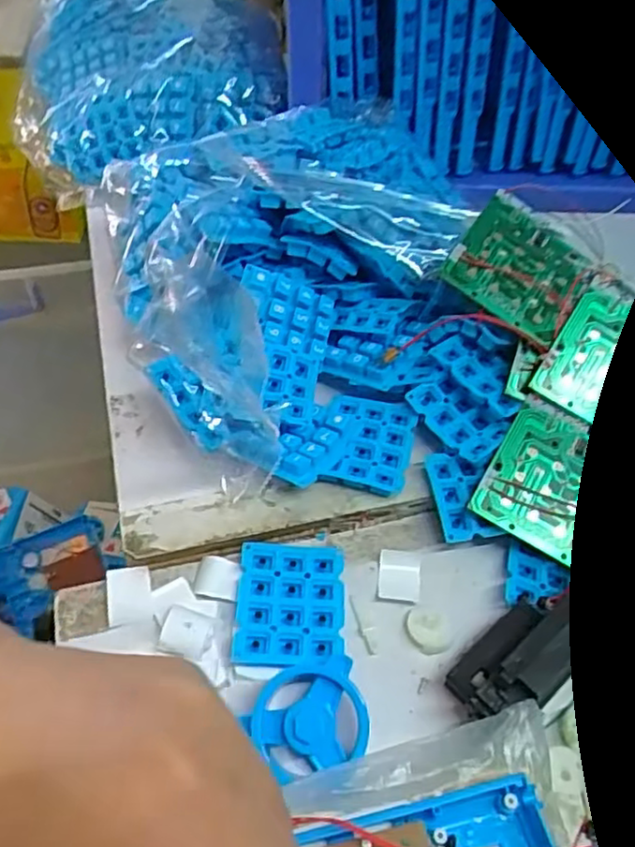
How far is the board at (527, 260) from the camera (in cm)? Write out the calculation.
Edges: (467, 230), (573, 308)
Actual size: about 7.3 cm
Apparent size = sqrt((573 - 467)^2 + (308 - 230)^2) = 132 px
Focal length: about 670 px
Distance = focal length * actual size / apparent size = 670 * 7.3 / 132 = 37.1 cm
